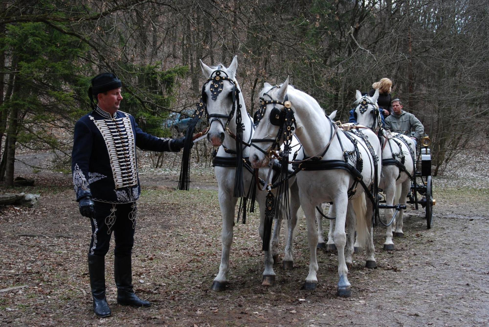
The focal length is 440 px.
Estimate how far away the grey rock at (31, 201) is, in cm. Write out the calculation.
Opposite edges: (21, 200), (38, 200)
Actual size ≈ 37.3 cm
Size in the image = 38 − 21 = 17 px
Distance = focal length × actual size ÷ size in the image = 440 × 37.3 ÷ 17 = 965.4 cm
